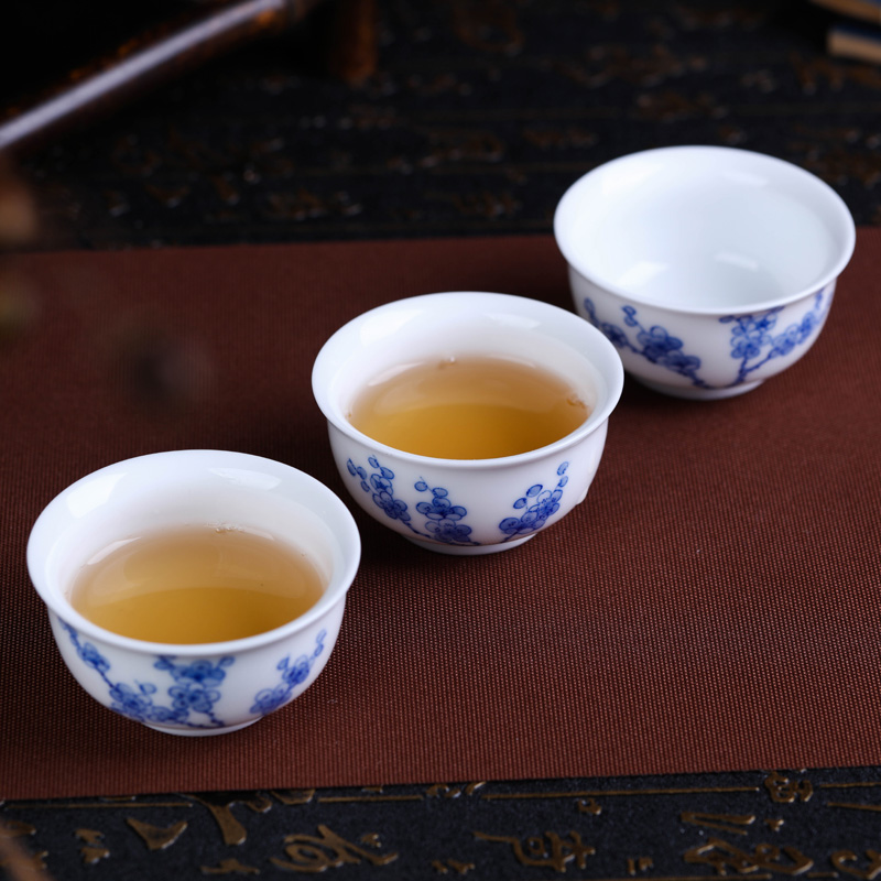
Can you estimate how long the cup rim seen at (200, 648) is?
61 millimeters

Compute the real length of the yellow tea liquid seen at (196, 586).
50 millimeters

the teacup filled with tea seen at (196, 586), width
63 millimeters

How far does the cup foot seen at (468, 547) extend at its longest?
27 millimeters

